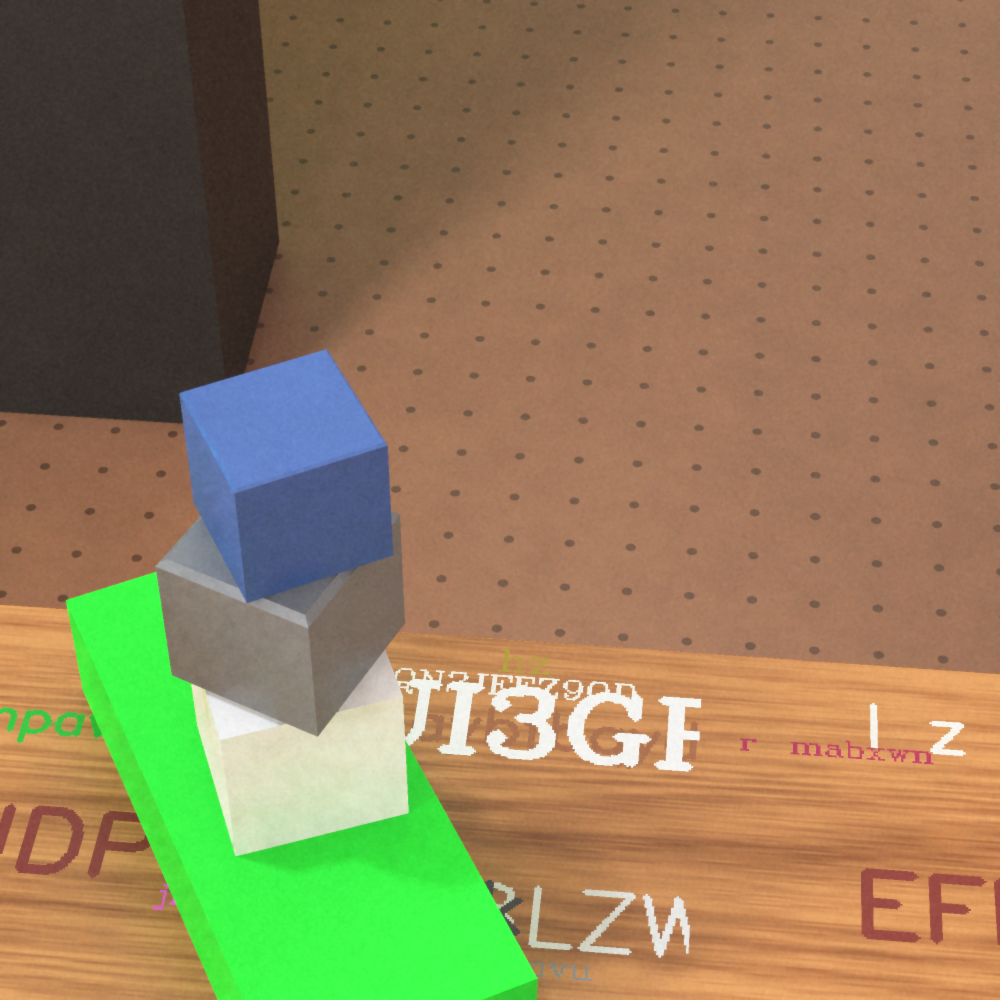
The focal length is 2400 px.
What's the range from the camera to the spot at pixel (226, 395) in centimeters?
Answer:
40.3
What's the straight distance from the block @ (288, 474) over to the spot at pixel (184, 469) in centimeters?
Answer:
156.2
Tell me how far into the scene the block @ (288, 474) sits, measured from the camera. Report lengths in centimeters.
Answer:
39.0
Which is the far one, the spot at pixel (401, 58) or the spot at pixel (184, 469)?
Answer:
spot at pixel (401, 58)
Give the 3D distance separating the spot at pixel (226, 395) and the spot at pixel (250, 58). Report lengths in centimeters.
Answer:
159.1
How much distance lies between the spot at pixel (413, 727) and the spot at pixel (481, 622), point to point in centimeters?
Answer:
130.8
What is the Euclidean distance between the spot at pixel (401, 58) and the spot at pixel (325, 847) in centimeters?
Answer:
197.2
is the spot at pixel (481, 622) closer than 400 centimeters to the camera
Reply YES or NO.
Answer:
YES
